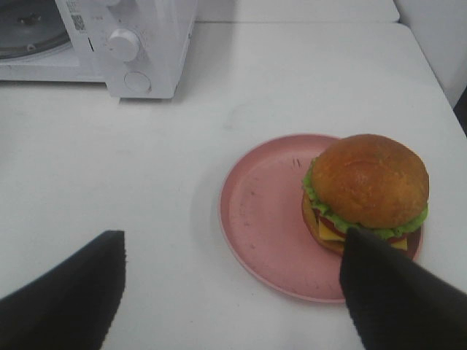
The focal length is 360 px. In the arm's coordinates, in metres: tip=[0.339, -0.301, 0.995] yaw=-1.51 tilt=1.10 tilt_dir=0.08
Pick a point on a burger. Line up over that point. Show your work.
Burger: at (366, 191)
Going straight down, the gripper lands: below the image
Gap right in the image: about 0.111 m
Gap up in the image: about 0.131 m
Image right, in the arm's axes = (cos(yaw), sin(yaw)) = (cos(-1.51), sin(-1.51)) = (0.061, -0.998)
Image up, in the arm's axes = (-sin(yaw), cos(yaw)) = (0.998, 0.061)
Move = gap right * image right + gap up * image up = 0.111 * (0.061, -0.998) + 0.131 * (0.998, 0.061) = (0.138, -0.103) m
Goal = tip + move = (0.339, -0.301) + (0.138, -0.103) = (0.477, -0.404) m
Distance to move = sqrt(0.138^2 + (-0.103)^2) = 0.172 m
Lined up before the move (within 0.02 m)? 0.172 >= 0.02, so no
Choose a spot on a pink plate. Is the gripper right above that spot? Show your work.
Pink plate: at (267, 211)
Going straight down, the gripper lands: below the image
Gap right in the image: about 0.035 m
Gap up in the image: about 0.174 m
Image right, in the arm's axes = (cos(yaw), sin(yaw)) = (cos(-1.51), sin(-1.51)) = (0.061, -0.998)
Image up, in the arm's axes = (-sin(yaw), cos(yaw)) = (0.998, 0.061)
Move = gap right * image right + gap up * image up = 0.035 * (0.061, -0.998) + 0.174 * (0.998, 0.061) = (0.176, -0.024) m
Goal = tip + move = (0.339, -0.301) + (0.176, -0.024) = (0.515, -0.325) m
Distance to move = sqrt(0.176^2 + (-0.024)^2) = 0.178 m
Lined up (within 0.02 m)? 0.178 >= 0.02, so no
